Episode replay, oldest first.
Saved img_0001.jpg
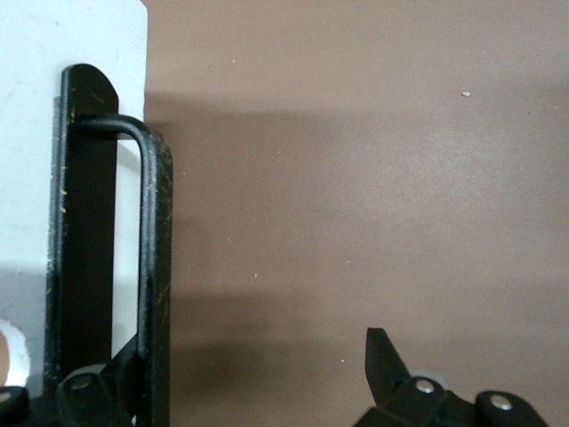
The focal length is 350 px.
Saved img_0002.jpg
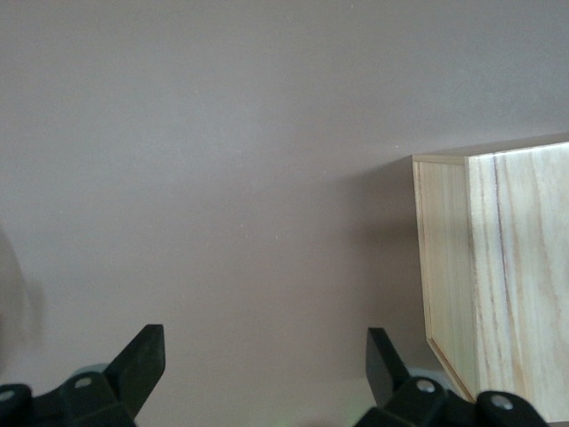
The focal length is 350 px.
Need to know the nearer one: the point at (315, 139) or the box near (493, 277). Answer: box near (493, 277)
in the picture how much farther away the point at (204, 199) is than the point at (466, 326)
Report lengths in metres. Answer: 0.178
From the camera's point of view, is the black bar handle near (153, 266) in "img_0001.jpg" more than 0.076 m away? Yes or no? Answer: Yes
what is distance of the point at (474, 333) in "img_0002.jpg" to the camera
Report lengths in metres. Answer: 0.417
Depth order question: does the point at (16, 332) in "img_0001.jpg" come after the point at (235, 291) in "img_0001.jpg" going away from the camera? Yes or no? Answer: No
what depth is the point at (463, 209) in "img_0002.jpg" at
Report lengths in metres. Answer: 0.402
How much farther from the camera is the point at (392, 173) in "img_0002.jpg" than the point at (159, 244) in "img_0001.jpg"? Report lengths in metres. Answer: 0.462
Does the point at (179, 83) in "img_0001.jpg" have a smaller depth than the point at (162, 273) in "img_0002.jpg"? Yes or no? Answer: Yes
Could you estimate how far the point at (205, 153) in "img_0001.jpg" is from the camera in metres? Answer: 0.288
